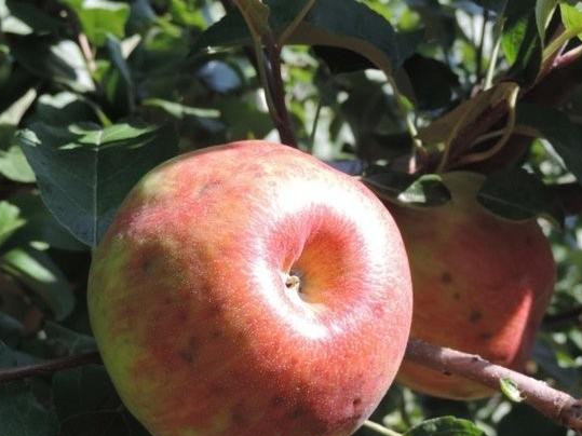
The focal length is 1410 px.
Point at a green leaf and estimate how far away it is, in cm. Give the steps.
Location: (92, 169)
Opposite edges: (39, 187), (176, 142)
Size in the image = sqrt((176 - 39)^2 + (187 - 142)^2) = 144 px
Physical size: about 3.9 cm
Depth = focal length * physical size / size in the image = 1410 * 3.9 / 144 = 38.2 cm
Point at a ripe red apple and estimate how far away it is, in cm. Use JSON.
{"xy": [249, 303], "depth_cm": 30.7}
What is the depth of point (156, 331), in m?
0.310
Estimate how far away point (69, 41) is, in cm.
49.0
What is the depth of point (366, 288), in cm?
32.4
